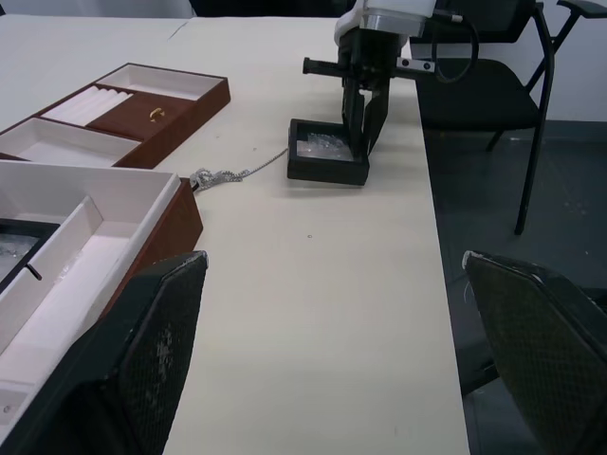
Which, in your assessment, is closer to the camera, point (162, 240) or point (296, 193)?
point (162, 240)

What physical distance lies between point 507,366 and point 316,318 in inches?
6.46

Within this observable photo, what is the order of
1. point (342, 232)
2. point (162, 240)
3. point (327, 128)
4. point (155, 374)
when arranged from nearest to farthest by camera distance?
point (155, 374) → point (162, 240) → point (342, 232) → point (327, 128)

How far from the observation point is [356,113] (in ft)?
1.071

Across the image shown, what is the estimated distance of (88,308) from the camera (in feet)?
0.592

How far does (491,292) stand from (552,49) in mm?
1283

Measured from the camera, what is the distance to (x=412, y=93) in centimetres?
44.6

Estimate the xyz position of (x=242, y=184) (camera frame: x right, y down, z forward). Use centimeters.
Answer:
(-5.5, -3.8, 33.9)

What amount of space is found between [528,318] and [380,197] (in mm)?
248

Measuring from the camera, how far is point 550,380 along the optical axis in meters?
0.069

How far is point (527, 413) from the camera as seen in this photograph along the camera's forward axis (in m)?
0.075

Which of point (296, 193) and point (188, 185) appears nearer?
point (188, 185)

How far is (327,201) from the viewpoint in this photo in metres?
0.318

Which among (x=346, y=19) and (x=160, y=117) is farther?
(x=160, y=117)

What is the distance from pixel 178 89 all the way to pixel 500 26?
111.1cm

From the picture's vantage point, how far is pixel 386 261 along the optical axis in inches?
10.64

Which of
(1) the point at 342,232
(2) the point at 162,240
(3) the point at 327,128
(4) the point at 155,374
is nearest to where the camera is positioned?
(4) the point at 155,374

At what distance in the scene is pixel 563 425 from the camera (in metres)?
0.066

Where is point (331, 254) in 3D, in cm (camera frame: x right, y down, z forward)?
(2.1, 2.0, 27.6)

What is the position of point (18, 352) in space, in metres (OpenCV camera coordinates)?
(-0.174, 0.077, 0.224)

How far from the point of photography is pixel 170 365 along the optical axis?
0.240 feet

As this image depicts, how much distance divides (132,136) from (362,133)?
0.712 feet
